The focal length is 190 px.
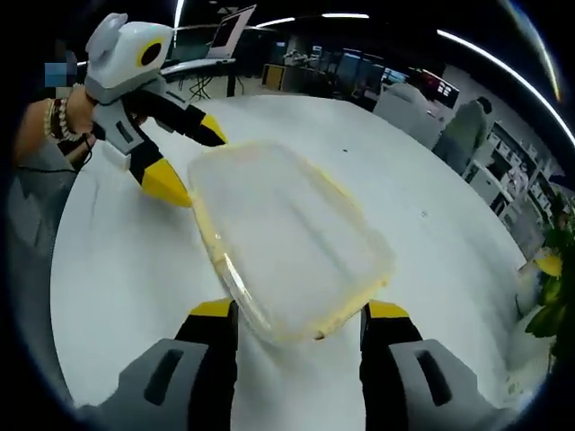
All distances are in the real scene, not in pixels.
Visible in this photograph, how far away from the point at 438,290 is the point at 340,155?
0.989 ft

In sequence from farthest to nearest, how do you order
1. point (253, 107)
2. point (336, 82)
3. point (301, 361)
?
point (336, 82)
point (253, 107)
point (301, 361)

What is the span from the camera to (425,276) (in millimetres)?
198

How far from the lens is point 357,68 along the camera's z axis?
343.9 centimetres

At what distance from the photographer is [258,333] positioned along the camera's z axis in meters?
0.128

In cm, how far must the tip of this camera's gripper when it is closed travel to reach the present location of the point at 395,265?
13.4

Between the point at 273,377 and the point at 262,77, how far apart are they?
590.6 cm

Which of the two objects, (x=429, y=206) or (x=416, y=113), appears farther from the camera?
(x=416, y=113)

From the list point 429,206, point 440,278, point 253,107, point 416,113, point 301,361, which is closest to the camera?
point 301,361

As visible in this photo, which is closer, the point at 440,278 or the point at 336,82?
the point at 440,278

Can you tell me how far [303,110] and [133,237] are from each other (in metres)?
0.590

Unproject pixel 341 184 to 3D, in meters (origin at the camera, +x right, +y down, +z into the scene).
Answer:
(0.075, -0.054, 0.292)

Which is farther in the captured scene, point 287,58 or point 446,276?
point 287,58

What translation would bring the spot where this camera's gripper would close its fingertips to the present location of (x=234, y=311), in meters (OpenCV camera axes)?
(-0.044, -0.004, -0.035)

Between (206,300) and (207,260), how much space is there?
0.040 m

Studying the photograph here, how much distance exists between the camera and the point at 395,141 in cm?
57.2

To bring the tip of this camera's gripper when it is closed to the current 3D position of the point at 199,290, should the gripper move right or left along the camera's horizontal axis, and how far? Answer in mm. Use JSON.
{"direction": "left", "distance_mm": 95}

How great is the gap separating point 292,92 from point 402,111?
4.278m

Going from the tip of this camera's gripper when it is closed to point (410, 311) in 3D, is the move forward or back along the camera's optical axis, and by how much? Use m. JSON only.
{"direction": "forward", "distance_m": 0.035}

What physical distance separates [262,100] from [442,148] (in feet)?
6.687

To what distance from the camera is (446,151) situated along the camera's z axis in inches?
59.61

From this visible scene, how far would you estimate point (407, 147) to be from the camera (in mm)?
566

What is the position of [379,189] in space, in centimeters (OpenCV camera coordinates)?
(14.9, -5.0, 30.8)

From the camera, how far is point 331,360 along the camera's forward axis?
12.3cm

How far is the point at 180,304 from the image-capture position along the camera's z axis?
0.426ft

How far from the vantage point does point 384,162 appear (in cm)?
40.3

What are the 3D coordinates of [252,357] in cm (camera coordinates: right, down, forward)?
(-3.3, 10.9, 11.6)
